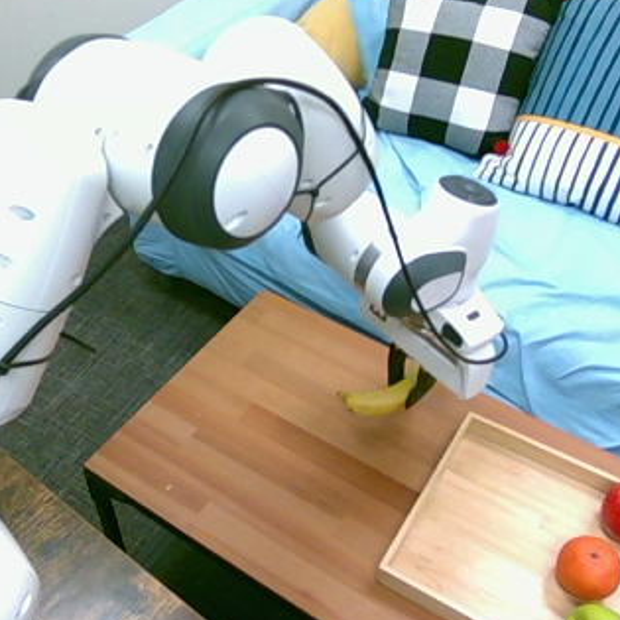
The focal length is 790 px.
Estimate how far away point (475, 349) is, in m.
0.92
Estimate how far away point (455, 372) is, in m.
0.97
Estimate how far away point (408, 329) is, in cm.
101.0
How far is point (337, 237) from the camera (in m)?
0.87
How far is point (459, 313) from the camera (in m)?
0.93
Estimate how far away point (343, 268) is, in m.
0.87
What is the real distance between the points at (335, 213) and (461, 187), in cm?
25.7
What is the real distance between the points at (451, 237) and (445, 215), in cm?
2.4
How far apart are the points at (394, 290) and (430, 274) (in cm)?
3.9
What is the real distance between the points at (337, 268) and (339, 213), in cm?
23.3
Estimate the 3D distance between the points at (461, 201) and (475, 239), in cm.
4.7
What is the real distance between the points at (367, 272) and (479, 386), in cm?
23.3
